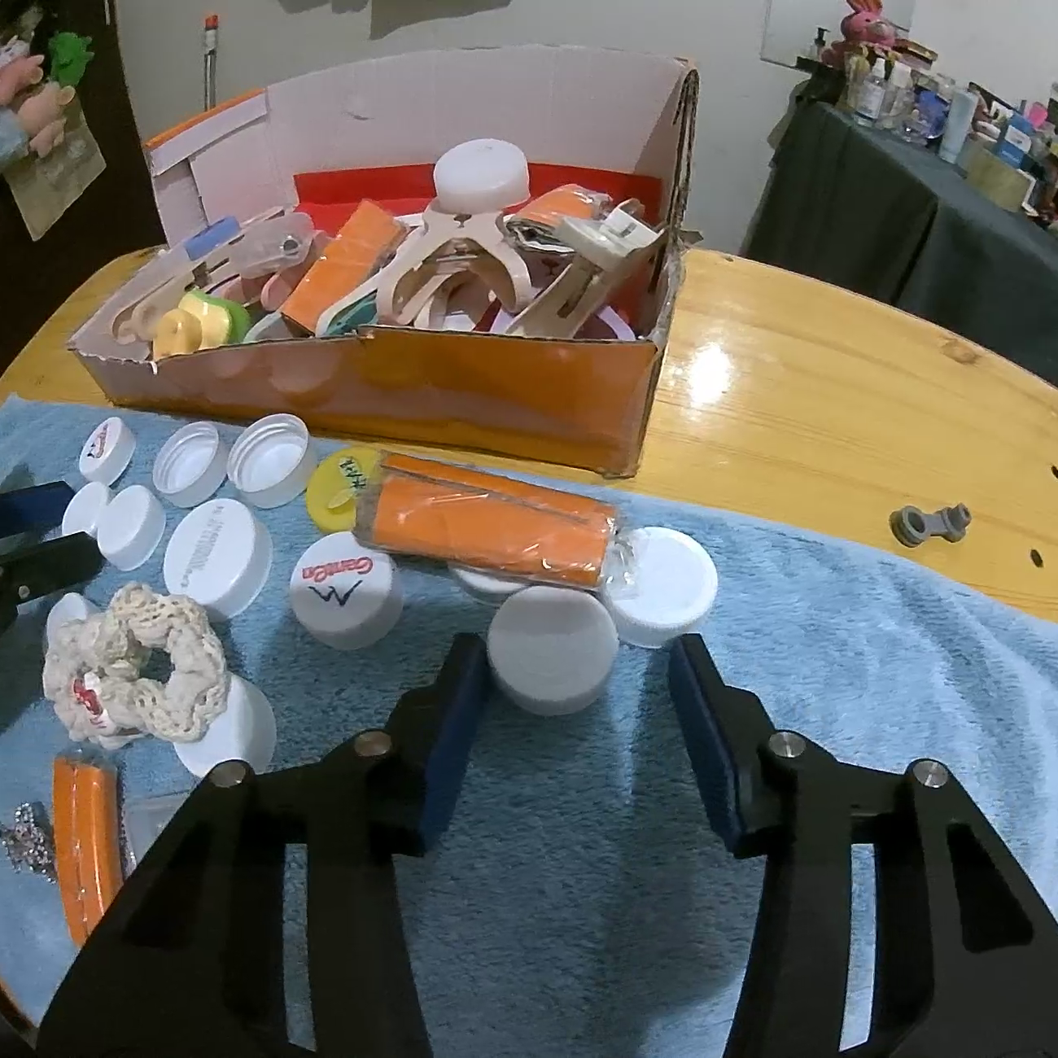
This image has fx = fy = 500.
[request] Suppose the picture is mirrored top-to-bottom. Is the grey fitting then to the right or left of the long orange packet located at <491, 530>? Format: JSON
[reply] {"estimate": "right"}
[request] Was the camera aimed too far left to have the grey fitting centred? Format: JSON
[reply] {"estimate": "yes"}
